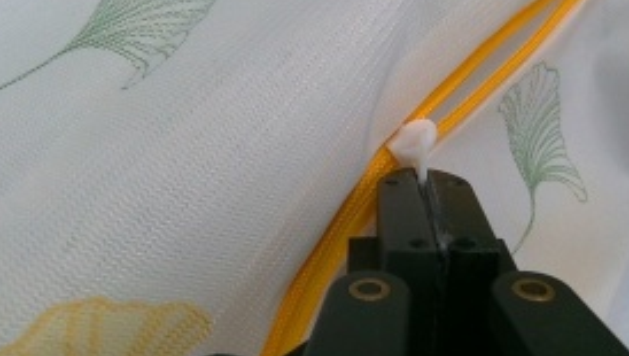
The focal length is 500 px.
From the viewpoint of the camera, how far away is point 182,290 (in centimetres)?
9.5

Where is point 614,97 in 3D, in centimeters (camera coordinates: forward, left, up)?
(17.3, -11.0, 3.0)

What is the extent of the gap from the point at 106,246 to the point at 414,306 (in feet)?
0.213

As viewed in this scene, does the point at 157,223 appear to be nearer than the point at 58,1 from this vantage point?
Yes

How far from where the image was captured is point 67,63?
127mm

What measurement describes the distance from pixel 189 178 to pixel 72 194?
0.084ft

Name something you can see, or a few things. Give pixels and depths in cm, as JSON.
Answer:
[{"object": "orange zip", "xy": [483, 90], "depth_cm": 13.8}]

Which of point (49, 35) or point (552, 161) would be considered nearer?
point (49, 35)

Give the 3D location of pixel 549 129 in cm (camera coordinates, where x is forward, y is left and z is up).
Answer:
(16.5, -8.1, 1.7)

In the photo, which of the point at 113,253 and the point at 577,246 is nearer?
the point at 113,253

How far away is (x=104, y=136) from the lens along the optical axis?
0.121 meters

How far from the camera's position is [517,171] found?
0.514 ft

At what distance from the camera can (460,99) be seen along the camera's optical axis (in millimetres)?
135

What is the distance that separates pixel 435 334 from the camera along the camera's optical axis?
3.14 inches

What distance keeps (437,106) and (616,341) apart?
8.1 centimetres

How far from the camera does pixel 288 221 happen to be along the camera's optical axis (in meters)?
0.104

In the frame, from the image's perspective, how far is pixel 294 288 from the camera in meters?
0.109

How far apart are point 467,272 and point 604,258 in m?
0.116
